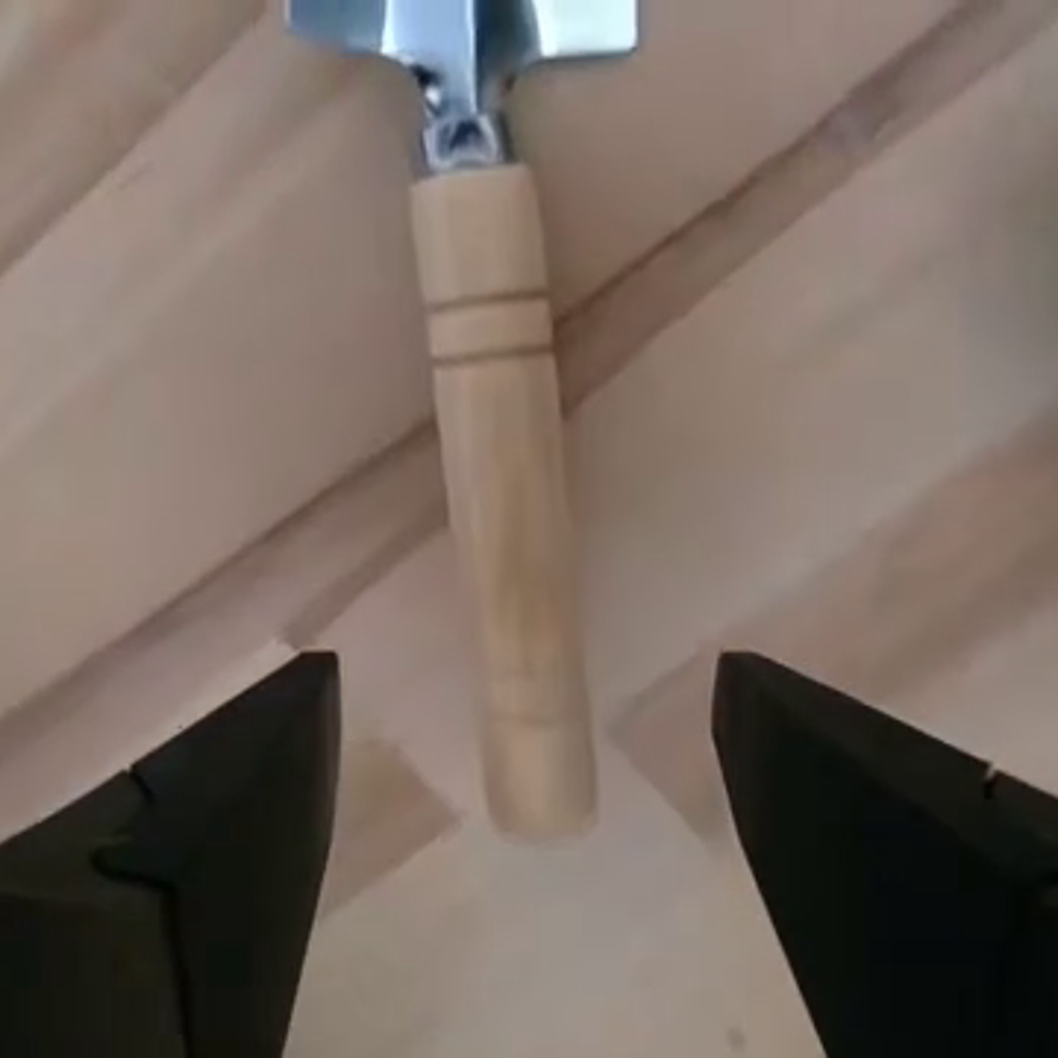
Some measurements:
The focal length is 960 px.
Tell me the distance from the viewpoint to the wooden handle.
Answer:
0.123m.
I'd like to know the width of the wooden handle.
Answer:
0.016m.
Give the true size of the wooden handle along its longest axis.
Answer:
0.094m.
